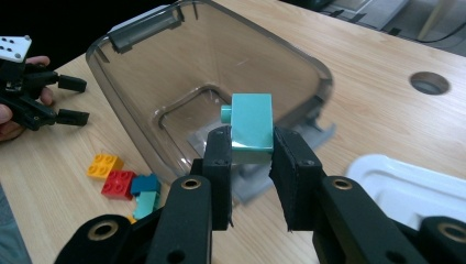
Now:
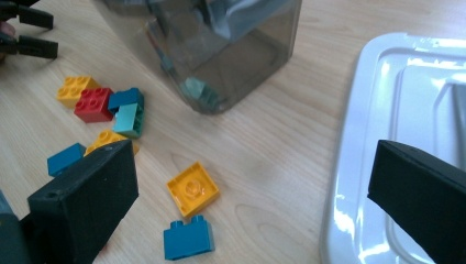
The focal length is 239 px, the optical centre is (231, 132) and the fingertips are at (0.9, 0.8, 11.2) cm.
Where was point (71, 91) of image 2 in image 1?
[100, 170]
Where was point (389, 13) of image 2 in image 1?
[376, 128]
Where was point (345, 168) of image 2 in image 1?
out of view
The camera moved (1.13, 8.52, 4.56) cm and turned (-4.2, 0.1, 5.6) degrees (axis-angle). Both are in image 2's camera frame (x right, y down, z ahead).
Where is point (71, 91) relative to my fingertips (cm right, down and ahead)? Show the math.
Match in image 1: (100, 170)
Lens distortion: small
Without the rotation = (100, 170) rotated by (4.2, -0.1, -5.6) degrees = (104, 165)
Disparity in y = 165 − 91 = 74 px
Pixels from centre = 165 − 132 = 33 px
Depth = (focal length × move down − pixels from centre × move ahead) / disparity = (239 × 8.52 − 33 × 4.56) / 74 = (2036.28 − 150.48) / 74 = 1885.8 / 74 = 25.5 cm
Right of the camera = (x − centre x) × depth / focal length = (71 − 231) × 25.5 / 239 = -17.1 cm
Down from the camera = (y − centre y) × depth / focal length = (91 − 132) × 25.5 / 239 = -4.4 cm
From the fingertips = (right, down, depth) − fingertips = (-17.1, -4.4, 25.5) − (0.9, 0.8, 11.2) = (-18.0, -5.2, 14.3) cm
If I closed now, would that point be between the fingertips? no
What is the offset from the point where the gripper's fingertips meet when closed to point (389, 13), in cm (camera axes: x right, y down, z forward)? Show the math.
Match in image 1: (376, 128)
Lens distortion: small
Without the rotation = (376, 128) rotated by (4.2, -0.1, -5.6) degrees = (374, 96)
Disparity in y = 96 − 13 = 83 px
Pixels from centre = 96 − 132 = -36 px
Depth = (focal length × move down − pixels from centre × move ahead) / disparity = (239 × 8.52 − (-36) × 4.56) / 83 = (2036.28 − (-164.16)) / 83 = 2200.44 / 83 = 26.5 cm
Right of the camera ≈ 17.7 cm
Down from the camera ≈ -13.3 cm
From the fingertips = (right, down, depth) − fingertips = (17.7, -13.3, 26.5) − (0.9, 0.8, 11.2) = (16.8, -14.1, 15.3) cm
If I closed now, would that point be between the fingertips? no
